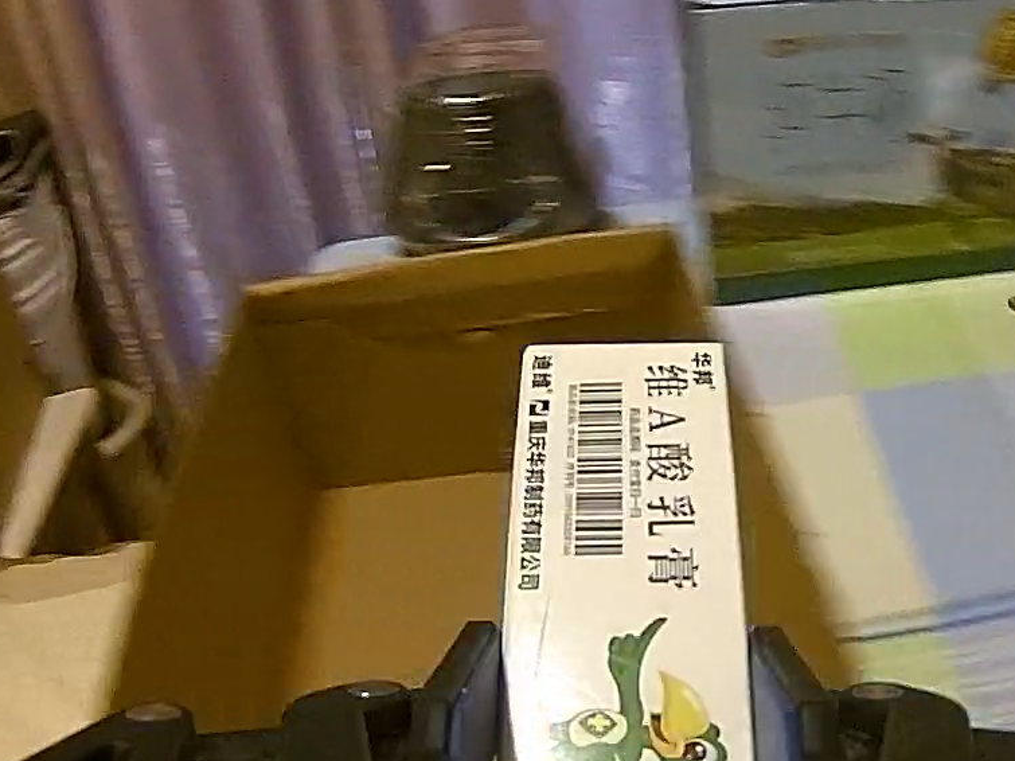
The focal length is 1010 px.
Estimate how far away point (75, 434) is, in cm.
122.8
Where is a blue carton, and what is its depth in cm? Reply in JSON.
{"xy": [889, 116], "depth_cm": 57.7}
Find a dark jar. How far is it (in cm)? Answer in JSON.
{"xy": [487, 156], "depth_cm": 52.5}
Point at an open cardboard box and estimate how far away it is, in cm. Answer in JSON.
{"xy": [246, 518], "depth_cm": 40.6}
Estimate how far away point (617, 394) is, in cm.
15.9
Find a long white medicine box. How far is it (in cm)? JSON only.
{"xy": [631, 541], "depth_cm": 14.4}
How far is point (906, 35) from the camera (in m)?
0.55
